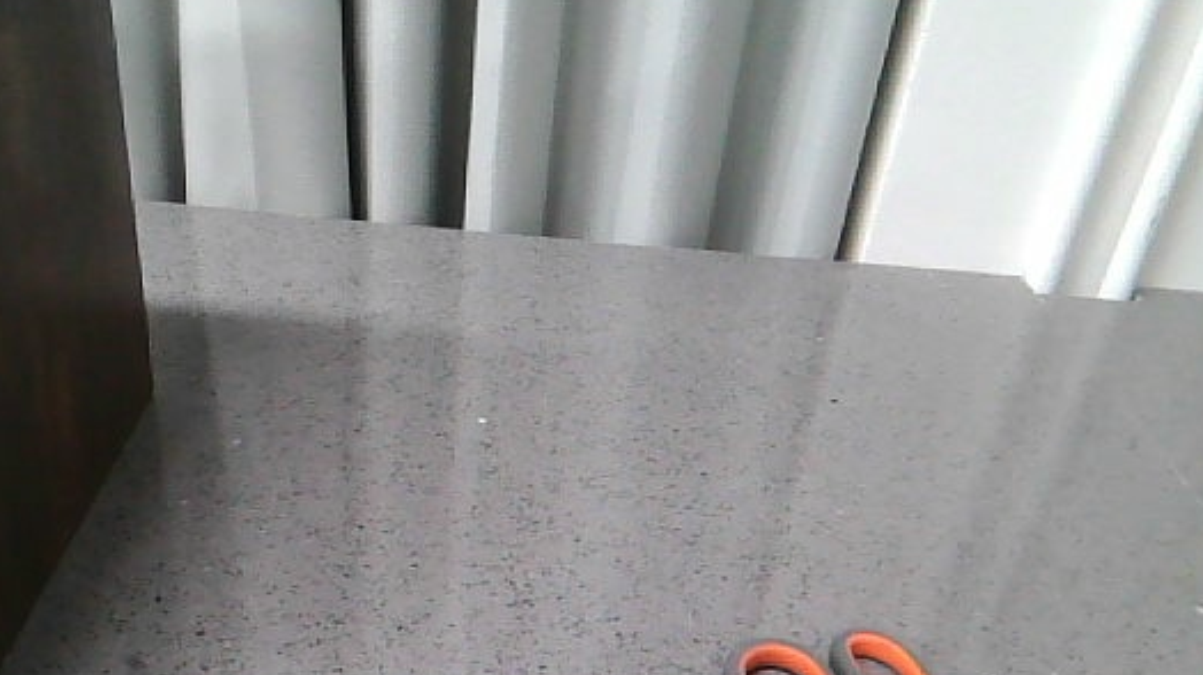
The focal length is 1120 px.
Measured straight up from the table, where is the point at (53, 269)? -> It's 110 mm up.
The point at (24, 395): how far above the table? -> Its height is 81 mm.
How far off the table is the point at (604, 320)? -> It's 0 mm up.
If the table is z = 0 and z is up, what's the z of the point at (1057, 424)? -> It's 0 mm up.
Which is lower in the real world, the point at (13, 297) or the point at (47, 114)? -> It's the point at (13, 297).
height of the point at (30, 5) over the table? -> It's 196 mm up.
